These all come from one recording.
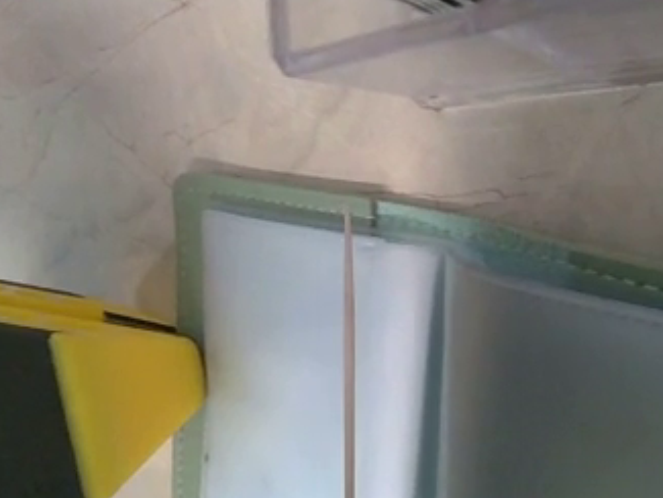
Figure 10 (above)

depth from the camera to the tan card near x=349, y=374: 14.7 cm
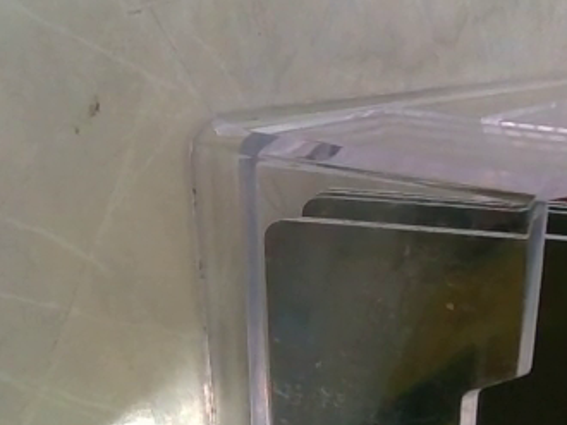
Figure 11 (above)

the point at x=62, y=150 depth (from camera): 8.7 cm
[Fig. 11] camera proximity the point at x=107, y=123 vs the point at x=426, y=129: The point at x=107, y=123
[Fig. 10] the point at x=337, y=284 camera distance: 15.4 cm
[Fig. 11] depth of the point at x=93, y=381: 9.6 cm
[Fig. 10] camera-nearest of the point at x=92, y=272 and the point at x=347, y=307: The point at x=347, y=307
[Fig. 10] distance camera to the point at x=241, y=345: 17.8 cm
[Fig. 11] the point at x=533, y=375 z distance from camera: 8.9 cm
